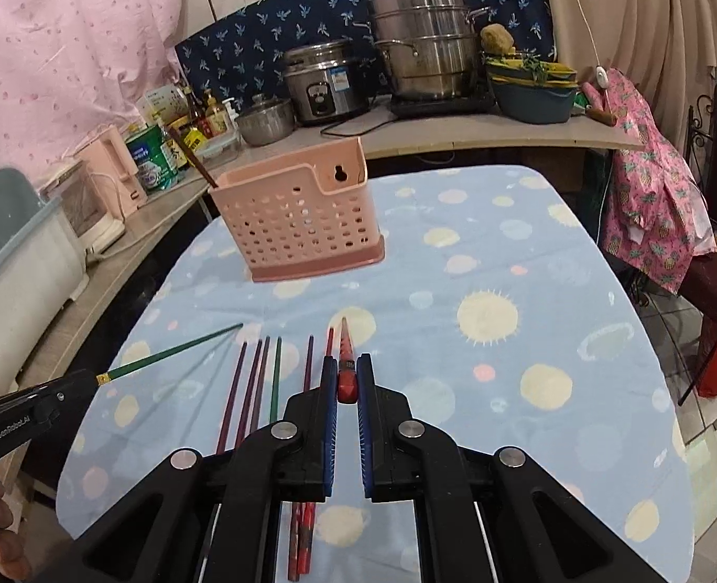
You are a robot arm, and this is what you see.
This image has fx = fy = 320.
Prompt: Depth reading at the red chopstick at x=346, y=349?
Response: 31.1 cm

Prompt: Find the depth of the surface at x=128, y=375.
Response: 35.3 cm

Prompt: what is distance of the surface at x=393, y=120 to the camera
Response: 77.7 cm

Prompt: What's the depth of the surface at x=412, y=56 in this frame?
Response: 63.8 cm

